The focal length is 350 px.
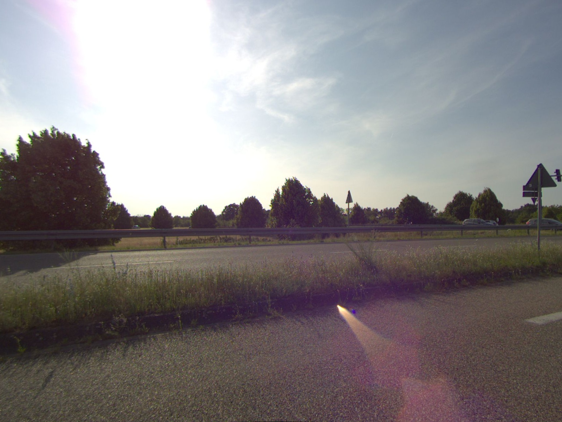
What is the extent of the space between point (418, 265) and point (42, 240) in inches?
590

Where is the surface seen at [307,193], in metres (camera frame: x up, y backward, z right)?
(1.49, -30.05, 2.36)

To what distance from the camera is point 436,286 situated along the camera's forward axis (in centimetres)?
687

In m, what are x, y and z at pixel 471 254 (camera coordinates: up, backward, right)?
(-1.08, -9.07, 4.99)

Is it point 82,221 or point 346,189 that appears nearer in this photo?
point 82,221

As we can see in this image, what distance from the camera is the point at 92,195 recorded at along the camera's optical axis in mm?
16016

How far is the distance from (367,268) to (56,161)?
16118 mm

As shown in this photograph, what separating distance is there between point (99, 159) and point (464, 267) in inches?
662

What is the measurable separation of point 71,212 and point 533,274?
17.6 metres

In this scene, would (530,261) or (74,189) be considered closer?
(530,261)

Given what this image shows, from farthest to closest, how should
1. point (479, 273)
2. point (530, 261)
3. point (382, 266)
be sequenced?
point (530, 261) > point (479, 273) > point (382, 266)

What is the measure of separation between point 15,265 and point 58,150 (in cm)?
912

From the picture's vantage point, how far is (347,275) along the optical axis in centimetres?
662

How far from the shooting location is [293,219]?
1081 inches

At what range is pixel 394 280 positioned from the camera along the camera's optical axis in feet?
22.1

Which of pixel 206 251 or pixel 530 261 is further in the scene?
pixel 206 251

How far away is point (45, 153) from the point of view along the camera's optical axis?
1545 centimetres

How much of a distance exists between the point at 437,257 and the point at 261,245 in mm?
7514

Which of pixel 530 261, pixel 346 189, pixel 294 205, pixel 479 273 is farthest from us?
pixel 294 205

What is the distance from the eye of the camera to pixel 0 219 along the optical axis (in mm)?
14197

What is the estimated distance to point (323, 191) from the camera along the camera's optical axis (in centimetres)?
4104

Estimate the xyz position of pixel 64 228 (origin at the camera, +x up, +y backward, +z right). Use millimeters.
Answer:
(-738, -15353, -9627)

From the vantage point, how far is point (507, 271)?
27.8ft
